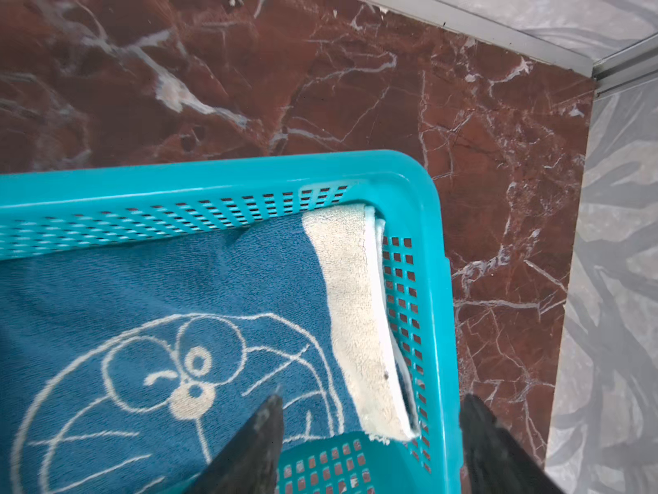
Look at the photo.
<question>The towel seen at (x=144, y=340) would vanish from the frame earliest under a pan in which direction, right or left?</question>
<answer>Right</answer>
<question>Panning which way, right or left, would be a mistake if you want the teal basket seen at (x=54, y=211) centred in the shot?</question>
<answer>Right</answer>
